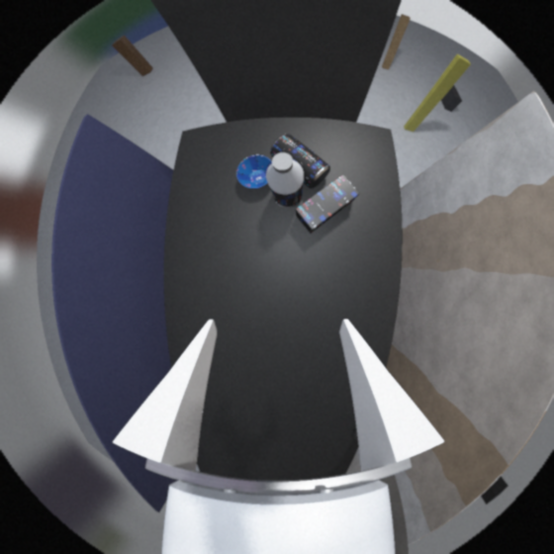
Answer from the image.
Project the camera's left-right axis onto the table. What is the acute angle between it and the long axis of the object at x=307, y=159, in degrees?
46°

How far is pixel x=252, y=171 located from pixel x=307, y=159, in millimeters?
135 mm

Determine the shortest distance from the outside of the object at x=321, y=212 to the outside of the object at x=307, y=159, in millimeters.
23 mm

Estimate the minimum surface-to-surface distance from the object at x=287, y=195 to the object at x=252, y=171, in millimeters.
9 mm

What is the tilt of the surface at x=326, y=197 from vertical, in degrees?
90°

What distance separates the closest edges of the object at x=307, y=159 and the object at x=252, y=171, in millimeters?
11 mm

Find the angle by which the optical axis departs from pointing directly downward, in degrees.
7°

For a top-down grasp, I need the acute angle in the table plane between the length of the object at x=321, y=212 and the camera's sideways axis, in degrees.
38°

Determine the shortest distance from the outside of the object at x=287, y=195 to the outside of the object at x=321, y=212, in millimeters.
17 mm

